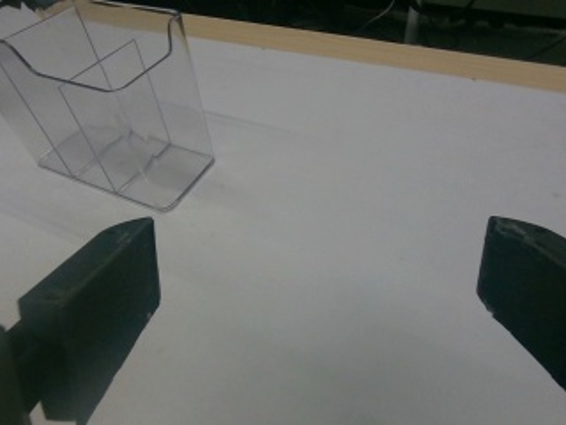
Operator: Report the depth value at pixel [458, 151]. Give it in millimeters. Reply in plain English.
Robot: Close to 266 mm.
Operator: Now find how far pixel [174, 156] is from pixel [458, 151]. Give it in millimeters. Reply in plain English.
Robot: It's about 191 mm.
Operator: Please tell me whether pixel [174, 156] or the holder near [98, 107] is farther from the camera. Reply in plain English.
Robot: My answer is pixel [174, 156].
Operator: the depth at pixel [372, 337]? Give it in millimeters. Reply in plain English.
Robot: It's roughly 182 mm from the lens.
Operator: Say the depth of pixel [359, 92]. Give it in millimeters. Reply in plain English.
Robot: About 323 mm.
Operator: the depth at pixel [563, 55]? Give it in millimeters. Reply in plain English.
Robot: It's roughly 1501 mm from the lens.
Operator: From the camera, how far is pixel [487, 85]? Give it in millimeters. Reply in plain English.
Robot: That's 319 mm.
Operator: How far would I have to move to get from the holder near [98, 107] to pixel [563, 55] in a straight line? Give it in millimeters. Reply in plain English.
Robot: Looks like 1861 mm.
